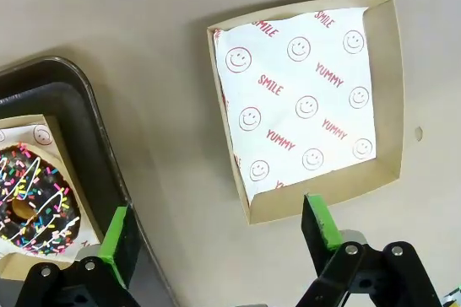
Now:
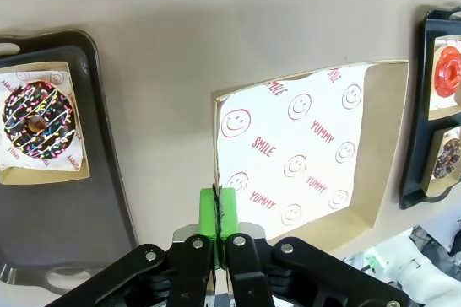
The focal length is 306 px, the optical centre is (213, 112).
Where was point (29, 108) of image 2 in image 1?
[4, 190]
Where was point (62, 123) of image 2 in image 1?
[57, 211]
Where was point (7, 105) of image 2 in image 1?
out of view
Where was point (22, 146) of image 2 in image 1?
[10, 239]
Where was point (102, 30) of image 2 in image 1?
[102, 52]
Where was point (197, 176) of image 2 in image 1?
[275, 253]
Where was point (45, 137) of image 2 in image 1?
[37, 230]
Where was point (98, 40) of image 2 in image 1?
[98, 69]
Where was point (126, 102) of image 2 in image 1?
[157, 163]
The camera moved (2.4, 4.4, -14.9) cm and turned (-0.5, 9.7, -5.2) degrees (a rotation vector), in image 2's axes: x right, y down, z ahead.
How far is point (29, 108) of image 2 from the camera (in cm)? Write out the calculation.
Match in image 1: (4, 190)
Lens distortion: too large to triangulate
Depth ≈ 30.0 cm
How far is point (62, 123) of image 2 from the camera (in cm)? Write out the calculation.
Match in image 1: (57, 211)
Lens distortion: too large to triangulate
Depth ≈ 31.6 cm
